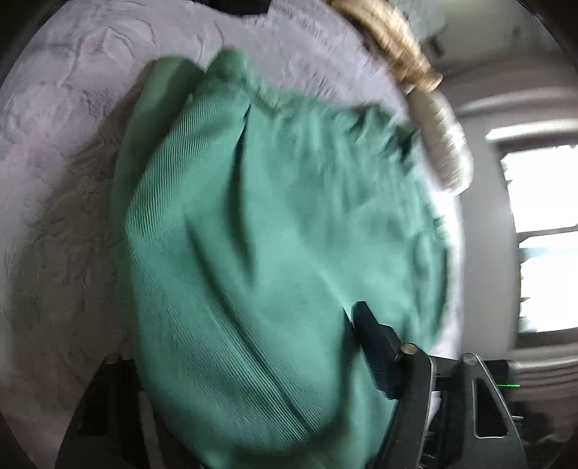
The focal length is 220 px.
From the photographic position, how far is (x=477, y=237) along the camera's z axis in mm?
854

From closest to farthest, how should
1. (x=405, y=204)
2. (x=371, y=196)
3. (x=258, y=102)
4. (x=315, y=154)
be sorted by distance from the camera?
1. (x=258, y=102)
2. (x=315, y=154)
3. (x=371, y=196)
4. (x=405, y=204)

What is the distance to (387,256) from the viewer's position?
23.9cm

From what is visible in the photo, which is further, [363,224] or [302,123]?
[363,224]

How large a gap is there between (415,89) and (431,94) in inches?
2.06

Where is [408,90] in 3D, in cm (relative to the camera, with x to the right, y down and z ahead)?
(35.5, -46.1, 48.3)

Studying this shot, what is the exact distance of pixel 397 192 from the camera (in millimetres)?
272

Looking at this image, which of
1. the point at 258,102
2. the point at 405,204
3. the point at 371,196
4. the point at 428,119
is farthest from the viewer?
the point at 428,119

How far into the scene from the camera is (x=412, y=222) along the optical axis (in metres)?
0.297

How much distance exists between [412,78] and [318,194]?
25.26 inches

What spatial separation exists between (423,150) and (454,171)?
0.110m

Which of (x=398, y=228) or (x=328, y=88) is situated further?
(x=398, y=228)

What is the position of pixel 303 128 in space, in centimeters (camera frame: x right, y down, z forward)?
(1.2, -9.8, 17.3)

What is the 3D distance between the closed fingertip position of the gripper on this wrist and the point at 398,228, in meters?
0.201

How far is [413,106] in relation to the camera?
472mm

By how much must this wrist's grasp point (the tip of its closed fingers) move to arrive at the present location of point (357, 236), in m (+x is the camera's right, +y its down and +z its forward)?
(0.064, -0.042, 0.073)

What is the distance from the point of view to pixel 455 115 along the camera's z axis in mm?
1021

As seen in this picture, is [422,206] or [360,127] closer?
[360,127]

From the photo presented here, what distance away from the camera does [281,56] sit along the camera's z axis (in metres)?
0.169

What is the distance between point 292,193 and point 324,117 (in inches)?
4.05

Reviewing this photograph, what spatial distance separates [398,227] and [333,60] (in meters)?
0.265

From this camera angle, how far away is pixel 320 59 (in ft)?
0.720

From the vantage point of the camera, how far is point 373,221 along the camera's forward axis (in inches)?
8.85

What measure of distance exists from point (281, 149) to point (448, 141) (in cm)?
55.0

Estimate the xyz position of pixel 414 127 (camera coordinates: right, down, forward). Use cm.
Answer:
(19.8, -18.4, 28.0)
